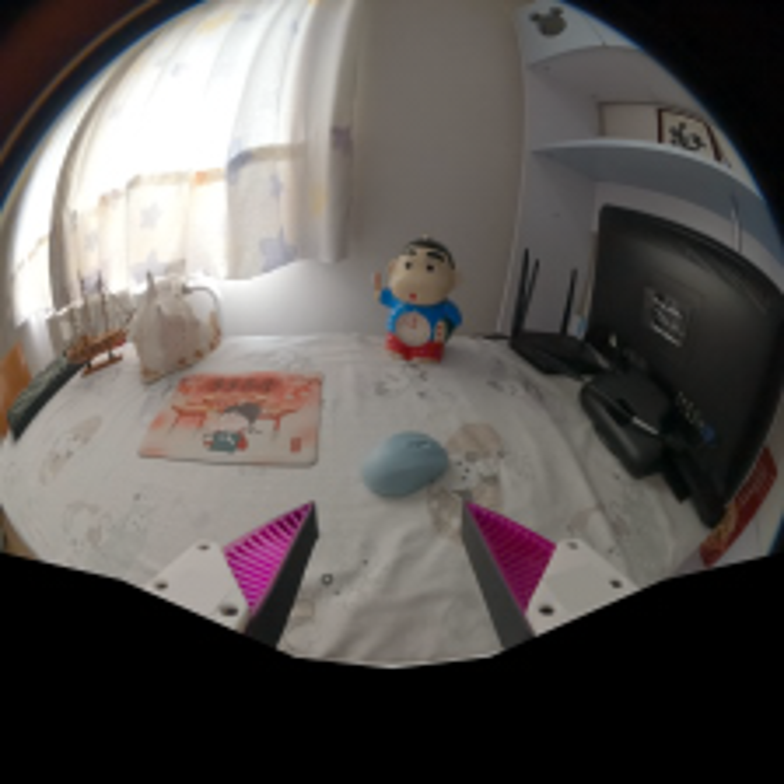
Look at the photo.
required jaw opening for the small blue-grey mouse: 8 centimeters
